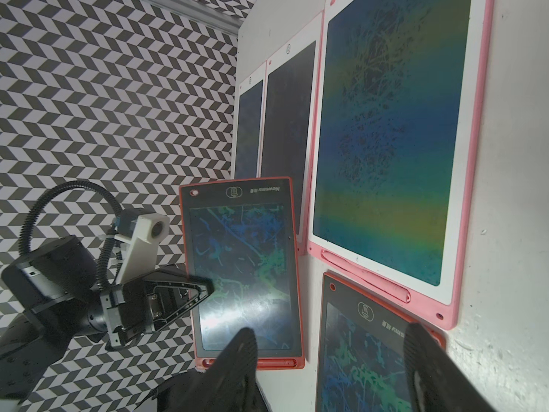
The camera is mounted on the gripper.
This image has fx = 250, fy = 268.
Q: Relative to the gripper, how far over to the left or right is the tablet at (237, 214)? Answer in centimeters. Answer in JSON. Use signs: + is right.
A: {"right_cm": -8.5}
